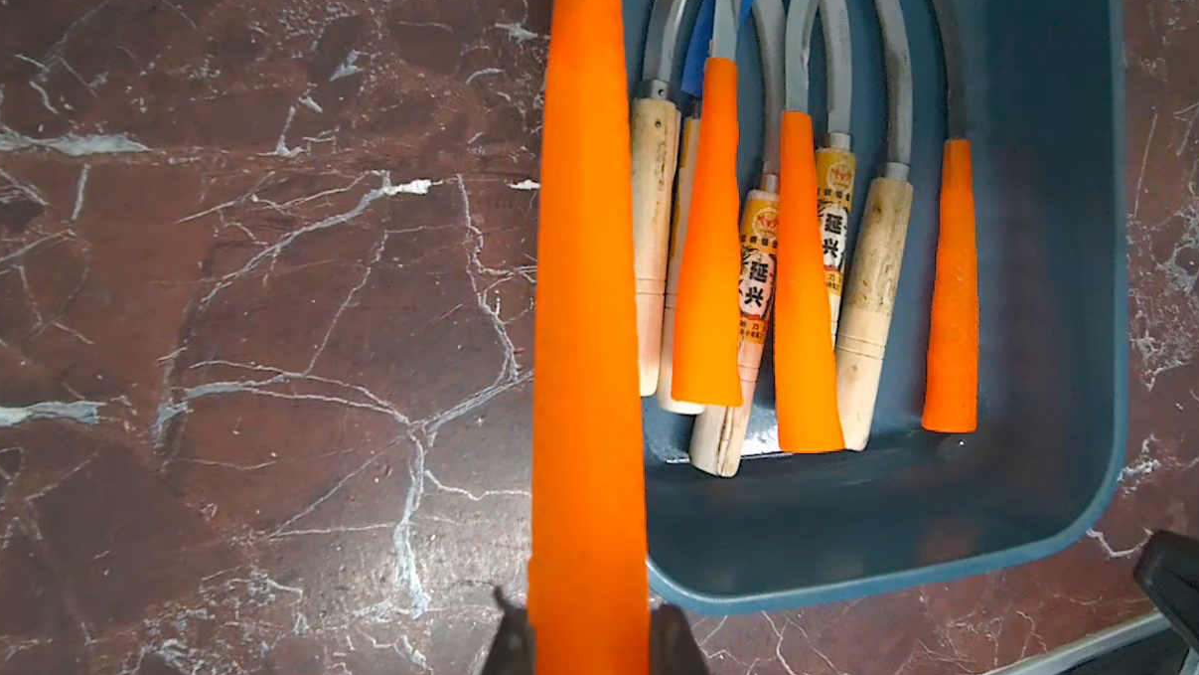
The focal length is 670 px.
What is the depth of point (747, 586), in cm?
27.2
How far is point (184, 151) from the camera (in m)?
0.28
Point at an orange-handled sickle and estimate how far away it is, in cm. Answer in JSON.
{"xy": [708, 266], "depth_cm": 28.5}
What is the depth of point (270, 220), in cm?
29.1
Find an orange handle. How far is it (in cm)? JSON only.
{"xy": [954, 291], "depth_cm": 35.3}
